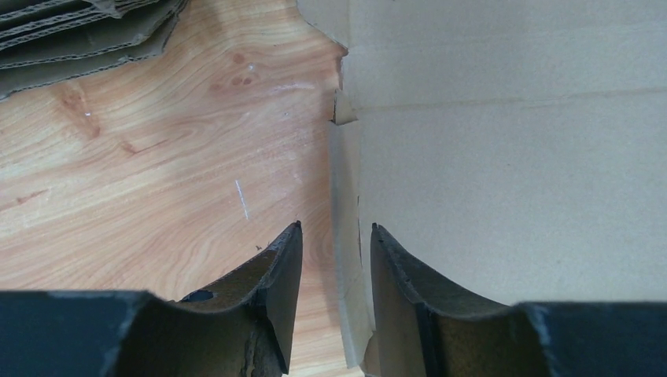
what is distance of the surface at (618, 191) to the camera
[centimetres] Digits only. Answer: 17.7
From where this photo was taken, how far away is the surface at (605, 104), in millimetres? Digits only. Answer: 165
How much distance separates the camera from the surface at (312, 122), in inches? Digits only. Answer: 6.9
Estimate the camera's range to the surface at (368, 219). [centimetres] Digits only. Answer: 18.7
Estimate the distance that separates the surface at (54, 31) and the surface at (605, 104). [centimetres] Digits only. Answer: 23.0
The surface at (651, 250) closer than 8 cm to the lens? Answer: nope
